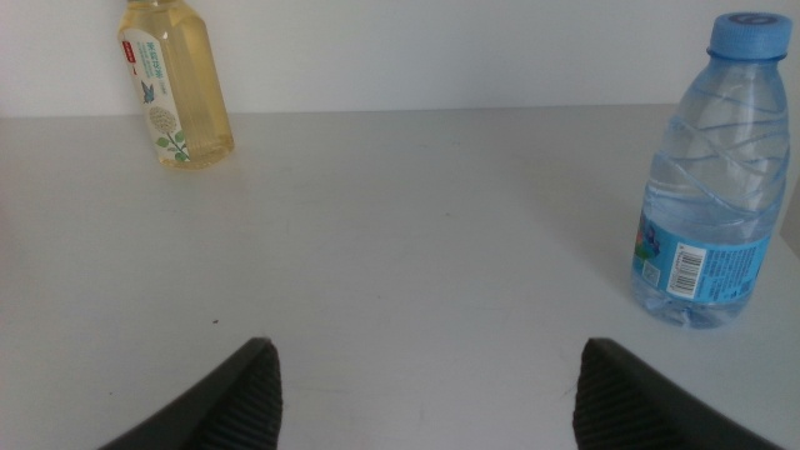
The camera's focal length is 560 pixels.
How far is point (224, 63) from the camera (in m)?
0.62
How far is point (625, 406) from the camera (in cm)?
9.5
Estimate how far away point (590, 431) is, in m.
0.11
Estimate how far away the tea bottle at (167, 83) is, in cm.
47.9
